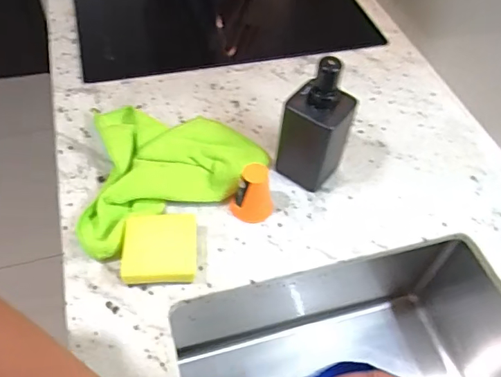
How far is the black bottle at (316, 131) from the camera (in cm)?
56.1
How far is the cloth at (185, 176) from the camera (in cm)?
60.7
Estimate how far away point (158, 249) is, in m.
0.506
